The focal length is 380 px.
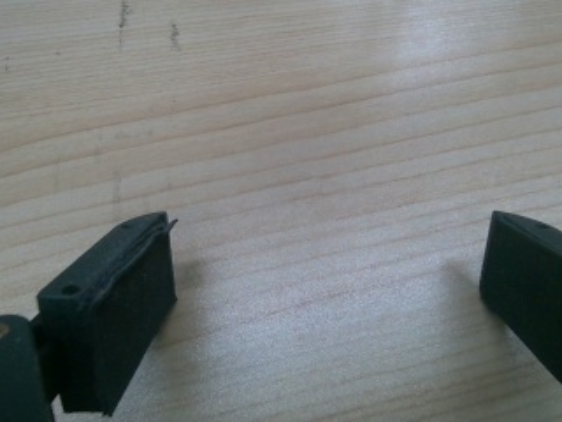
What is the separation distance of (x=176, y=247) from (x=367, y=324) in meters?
0.06

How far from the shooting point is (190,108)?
134 millimetres

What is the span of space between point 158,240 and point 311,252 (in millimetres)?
45

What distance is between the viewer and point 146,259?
0.08 meters

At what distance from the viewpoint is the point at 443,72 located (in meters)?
0.14

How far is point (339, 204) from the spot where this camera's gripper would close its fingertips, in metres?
0.01

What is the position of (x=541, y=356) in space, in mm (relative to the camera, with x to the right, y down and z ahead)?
(52, 29, 75)

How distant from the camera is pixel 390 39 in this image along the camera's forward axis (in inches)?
5.84

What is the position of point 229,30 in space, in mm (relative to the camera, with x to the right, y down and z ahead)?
(-21, -72, 152)

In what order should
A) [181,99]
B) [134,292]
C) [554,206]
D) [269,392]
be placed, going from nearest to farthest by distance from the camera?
[134,292], [269,392], [554,206], [181,99]

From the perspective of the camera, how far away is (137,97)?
136 mm

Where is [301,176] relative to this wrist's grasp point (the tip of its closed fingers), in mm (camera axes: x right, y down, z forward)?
(-5, -18, 7)

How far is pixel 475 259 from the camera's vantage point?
4.23 inches

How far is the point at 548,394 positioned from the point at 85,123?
6.20 inches

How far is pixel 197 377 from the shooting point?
95 mm

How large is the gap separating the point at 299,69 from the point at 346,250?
0.238 feet

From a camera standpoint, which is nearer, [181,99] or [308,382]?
[308,382]

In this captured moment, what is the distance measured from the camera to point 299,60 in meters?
0.14

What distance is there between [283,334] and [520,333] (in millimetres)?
54

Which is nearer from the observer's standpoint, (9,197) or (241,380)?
(241,380)

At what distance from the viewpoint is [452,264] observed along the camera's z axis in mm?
107

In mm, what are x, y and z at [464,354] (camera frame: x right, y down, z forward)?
(47, 37, 96)

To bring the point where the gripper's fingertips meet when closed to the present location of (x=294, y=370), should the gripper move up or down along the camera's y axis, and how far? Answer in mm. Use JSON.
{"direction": "down", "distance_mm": 32}

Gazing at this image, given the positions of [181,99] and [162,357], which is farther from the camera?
[181,99]

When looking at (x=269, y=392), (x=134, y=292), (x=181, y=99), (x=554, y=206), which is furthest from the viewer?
(x=181, y=99)

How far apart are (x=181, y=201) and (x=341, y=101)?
2.56 inches

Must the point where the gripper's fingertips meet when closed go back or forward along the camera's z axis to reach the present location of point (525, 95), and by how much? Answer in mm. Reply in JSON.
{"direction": "forward", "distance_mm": 21}
